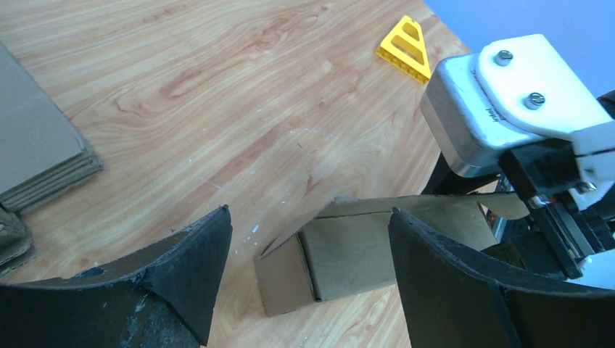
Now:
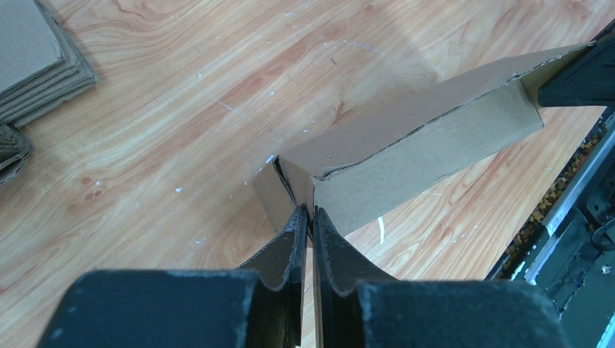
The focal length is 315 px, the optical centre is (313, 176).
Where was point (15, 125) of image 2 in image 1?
[21, 212]
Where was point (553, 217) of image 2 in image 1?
hidden
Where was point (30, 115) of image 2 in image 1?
[38, 202]
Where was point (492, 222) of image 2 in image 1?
hidden
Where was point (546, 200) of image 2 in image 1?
hidden
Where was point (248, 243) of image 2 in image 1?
[243, 308]
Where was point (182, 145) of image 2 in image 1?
[177, 221]
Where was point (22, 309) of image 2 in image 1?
out of view
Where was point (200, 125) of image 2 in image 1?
[192, 203]
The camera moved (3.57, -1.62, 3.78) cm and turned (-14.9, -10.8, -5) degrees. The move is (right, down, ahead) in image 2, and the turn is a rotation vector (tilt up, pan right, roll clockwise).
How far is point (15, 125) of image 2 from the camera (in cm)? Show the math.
In image 1: (21, 212)
Lens distortion: small
Corrected for the turn = (21, 212) rotated by (14.9, 10.8, 5) degrees = (115, 110)
Shift in x = 115 - 15 = 100 px
Pixels from centre = 115 - 313 = -198 px
Depth = (focal length * move right - pixels from centre * move ahead) / shift = (315 * 3.57 - (-198) * 3.78) / 100 = (1124.55 - (-748.44)) / 100 = 1872.99 / 100 = 18.7 cm
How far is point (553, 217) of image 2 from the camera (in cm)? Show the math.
In image 1: hidden, so can't triangulate
Depth ~ 32.8 cm
